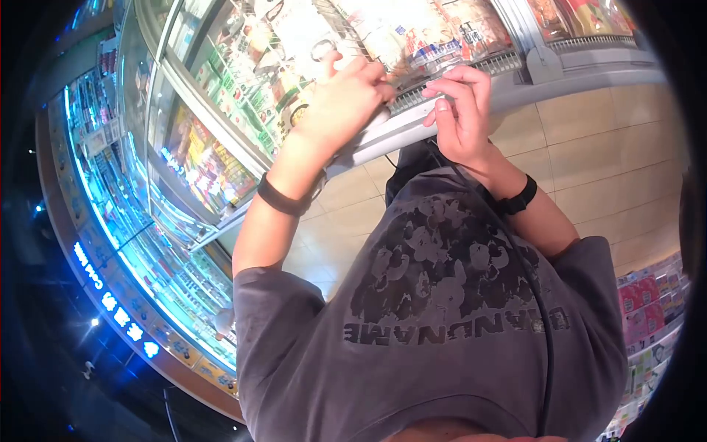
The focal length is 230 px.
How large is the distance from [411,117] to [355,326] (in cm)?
31.5

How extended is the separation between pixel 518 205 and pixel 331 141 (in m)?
0.269

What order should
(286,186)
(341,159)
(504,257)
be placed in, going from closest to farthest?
1. (504,257)
2. (286,186)
3. (341,159)

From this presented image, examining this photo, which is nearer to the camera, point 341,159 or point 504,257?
point 504,257

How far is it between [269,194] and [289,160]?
0.168 ft

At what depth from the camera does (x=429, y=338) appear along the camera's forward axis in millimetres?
180

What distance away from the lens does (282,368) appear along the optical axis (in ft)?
0.656

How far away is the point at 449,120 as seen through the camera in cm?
22.2

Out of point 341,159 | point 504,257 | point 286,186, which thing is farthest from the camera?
point 341,159

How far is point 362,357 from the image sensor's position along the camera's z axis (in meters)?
0.188

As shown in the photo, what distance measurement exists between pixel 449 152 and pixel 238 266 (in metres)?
0.337

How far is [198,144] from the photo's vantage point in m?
1.130

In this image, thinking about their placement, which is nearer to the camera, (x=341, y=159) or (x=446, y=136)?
(x=446, y=136)

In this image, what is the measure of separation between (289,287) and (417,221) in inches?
8.33

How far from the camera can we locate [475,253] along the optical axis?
0.818 feet

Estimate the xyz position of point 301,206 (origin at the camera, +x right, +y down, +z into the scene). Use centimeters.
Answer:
(-6.8, -2.2, 30.1)

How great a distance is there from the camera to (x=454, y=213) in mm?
361

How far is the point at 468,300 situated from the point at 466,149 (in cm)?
17.4

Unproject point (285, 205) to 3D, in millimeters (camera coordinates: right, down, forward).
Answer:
(-85, -23, 281)

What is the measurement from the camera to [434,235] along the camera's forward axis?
317 mm

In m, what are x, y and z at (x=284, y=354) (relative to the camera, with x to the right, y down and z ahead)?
(-0.075, 0.146, 0.214)

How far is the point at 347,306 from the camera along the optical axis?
24.4 centimetres
